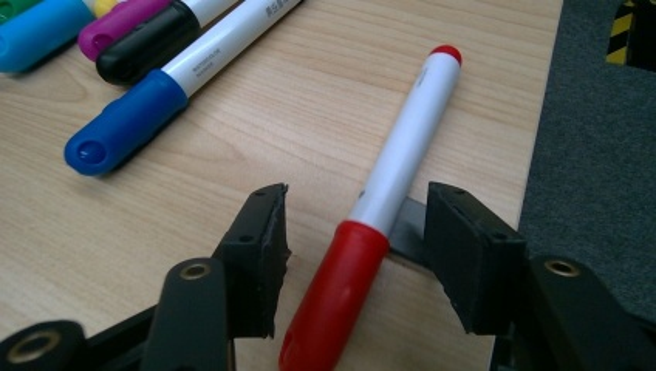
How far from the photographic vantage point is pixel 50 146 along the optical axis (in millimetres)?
136

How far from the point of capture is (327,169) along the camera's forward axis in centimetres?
13.0

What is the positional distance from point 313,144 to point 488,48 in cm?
9.8

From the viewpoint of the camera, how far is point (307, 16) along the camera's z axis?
0.560ft

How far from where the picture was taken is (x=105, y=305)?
0.353 ft

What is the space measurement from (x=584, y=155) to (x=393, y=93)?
3.289ft

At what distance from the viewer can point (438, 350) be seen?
3.96 inches

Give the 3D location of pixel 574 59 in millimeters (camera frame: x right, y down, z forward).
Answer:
(785, -400, 1059)

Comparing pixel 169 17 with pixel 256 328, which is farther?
pixel 169 17

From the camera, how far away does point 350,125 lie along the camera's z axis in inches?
5.48

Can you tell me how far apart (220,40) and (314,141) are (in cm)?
6.0

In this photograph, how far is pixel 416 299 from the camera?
10.7cm

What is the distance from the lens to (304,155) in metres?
0.13

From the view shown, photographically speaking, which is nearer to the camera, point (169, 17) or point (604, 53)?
point (169, 17)

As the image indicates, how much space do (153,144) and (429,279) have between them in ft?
0.38

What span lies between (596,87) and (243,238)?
1288mm

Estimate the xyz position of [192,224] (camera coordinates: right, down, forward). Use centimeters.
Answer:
(-4.8, 1.4, 12.0)

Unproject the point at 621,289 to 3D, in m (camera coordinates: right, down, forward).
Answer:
(0.654, 0.233, 0.743)

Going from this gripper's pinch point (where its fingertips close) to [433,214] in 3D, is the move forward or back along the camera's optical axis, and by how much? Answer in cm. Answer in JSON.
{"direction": "back", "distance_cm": 2.4}

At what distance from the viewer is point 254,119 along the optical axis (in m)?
0.14

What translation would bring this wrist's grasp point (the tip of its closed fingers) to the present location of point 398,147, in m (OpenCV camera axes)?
(0.017, -0.020, 0.009)

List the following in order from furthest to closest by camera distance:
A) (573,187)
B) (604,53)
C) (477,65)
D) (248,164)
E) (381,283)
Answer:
(604,53), (573,187), (477,65), (248,164), (381,283)

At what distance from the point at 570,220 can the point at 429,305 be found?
0.91 m

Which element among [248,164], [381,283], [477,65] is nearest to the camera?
[381,283]

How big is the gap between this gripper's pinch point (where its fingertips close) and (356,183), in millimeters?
17

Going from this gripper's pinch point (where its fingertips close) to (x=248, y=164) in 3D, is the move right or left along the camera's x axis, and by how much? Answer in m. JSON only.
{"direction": "left", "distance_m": 0.040}

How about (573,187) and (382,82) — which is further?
(573,187)
